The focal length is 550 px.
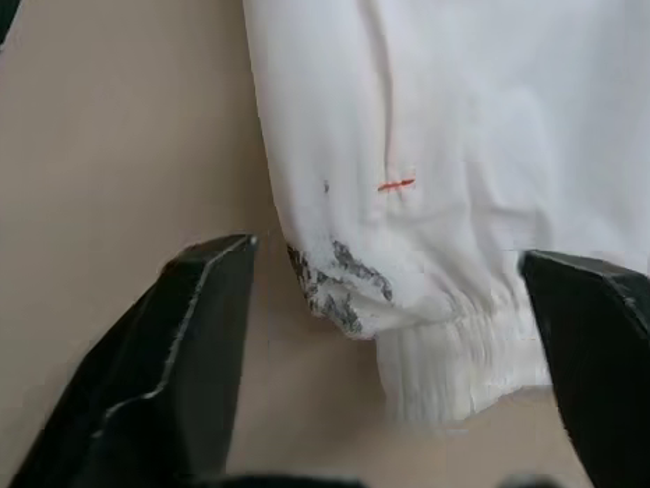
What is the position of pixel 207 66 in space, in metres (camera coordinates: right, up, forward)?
(-0.028, 0.042, 0.130)

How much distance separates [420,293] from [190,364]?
6.7 cm

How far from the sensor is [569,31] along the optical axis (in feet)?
0.482

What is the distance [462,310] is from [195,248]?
6.6 cm

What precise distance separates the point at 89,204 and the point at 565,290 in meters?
0.100

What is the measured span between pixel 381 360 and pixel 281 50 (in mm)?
70

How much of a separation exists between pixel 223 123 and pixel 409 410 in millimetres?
79

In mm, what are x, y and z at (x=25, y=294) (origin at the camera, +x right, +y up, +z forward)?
(-64, -11, 121)

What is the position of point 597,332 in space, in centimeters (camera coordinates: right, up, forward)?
(3.8, -1.2, 7.5)

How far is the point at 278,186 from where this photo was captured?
0.111 m

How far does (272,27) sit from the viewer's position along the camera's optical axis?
10.8cm

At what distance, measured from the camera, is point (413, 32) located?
12.4 cm

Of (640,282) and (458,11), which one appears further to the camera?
(458,11)

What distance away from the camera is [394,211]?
0.119 m

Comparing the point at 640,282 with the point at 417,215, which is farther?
the point at 417,215

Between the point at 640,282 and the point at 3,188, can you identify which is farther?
the point at 3,188

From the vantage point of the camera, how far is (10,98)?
0.117m

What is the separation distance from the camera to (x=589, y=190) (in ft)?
0.485

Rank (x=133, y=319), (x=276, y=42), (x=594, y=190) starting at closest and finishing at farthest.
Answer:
(x=133, y=319)
(x=276, y=42)
(x=594, y=190)

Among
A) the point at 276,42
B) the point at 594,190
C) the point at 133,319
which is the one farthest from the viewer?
the point at 594,190

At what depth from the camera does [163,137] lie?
0.128 m

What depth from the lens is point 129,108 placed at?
0.416 ft

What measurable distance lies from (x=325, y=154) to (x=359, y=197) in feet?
0.037
